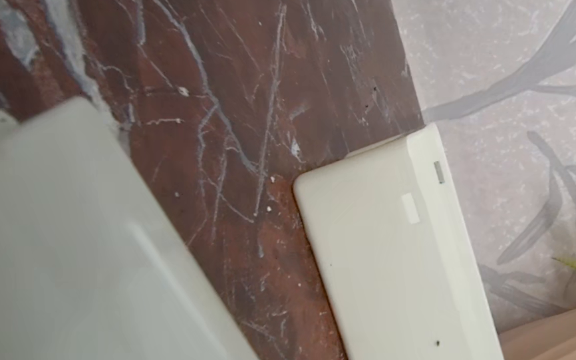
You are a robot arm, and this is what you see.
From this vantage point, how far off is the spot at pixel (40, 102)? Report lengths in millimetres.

135 mm or so.

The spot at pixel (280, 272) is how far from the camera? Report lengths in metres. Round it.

The spot at pixel (280, 272) sits about 0.21 m away.

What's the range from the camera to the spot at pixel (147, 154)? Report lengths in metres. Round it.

About 0.16 m from the camera.

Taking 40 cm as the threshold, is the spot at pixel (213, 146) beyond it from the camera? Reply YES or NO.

NO

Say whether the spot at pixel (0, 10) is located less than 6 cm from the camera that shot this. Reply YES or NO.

NO

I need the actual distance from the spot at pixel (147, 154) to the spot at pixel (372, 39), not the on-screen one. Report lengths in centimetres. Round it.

32 cm

